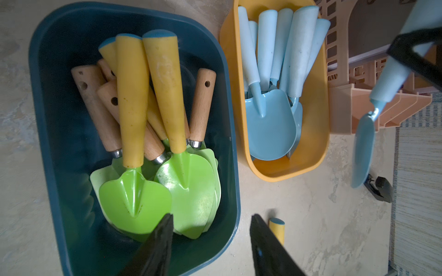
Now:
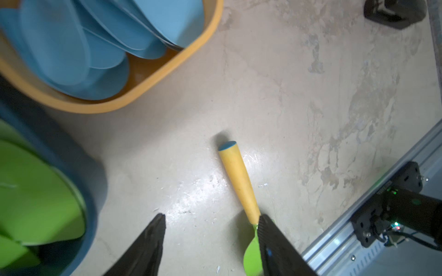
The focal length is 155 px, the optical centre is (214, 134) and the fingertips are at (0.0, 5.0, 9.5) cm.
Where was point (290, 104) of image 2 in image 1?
[313, 213]
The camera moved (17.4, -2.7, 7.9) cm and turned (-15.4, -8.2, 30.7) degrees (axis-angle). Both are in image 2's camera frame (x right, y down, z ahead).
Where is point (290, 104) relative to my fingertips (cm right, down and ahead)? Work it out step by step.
Same point in image 1: (313, 213)
Lens distortion: small
Without the rotation = (313, 213) rotated by (15.4, 8.2, -30.7) degrees = (359, 105)
Shift in x = 359 - 290 = 69 px
Pixels from centre = 359 - 214 = 145 px
Depth = (focal length * move right - pixels from centre * move ahead) / shift = (155 * 17.4 - 145 * 7.9) / 69 = (2697 - 1145.5) / 69 = 1551.5 / 69 = 22.5 cm
Right of the camera: about 11.1 cm
Down from the camera: about -4.0 cm
Offset = (right, down, depth) - fingertips = (11.1, -4.0, 22.5) - (0.0, 5.0, 9.5) = (11.1, -9.0, 13.0) cm
Would the fingertips close on that exact spot? no
